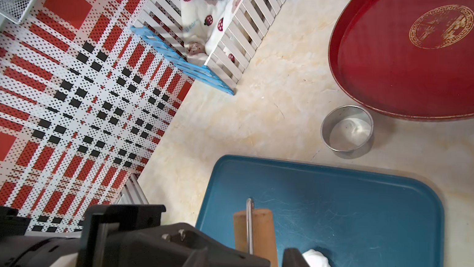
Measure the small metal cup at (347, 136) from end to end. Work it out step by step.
Real size ≈ 7.8 cm
Opposite edges: (347, 105), (347, 158)
Size in pixels = 158 - 105 = 53 px
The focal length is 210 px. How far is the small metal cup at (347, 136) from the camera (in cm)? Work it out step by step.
Distance from the camera = focal length × real size / size in pixels = 210 × 7.8 / 53 = 30.9 cm
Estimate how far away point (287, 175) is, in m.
0.37
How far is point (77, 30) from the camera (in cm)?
51.9
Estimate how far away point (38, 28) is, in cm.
47.5
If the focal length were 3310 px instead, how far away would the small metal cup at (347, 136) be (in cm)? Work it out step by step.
Distance from the camera = focal length × real size / size in pixels = 3310 × 7.8 / 53 = 487.1 cm
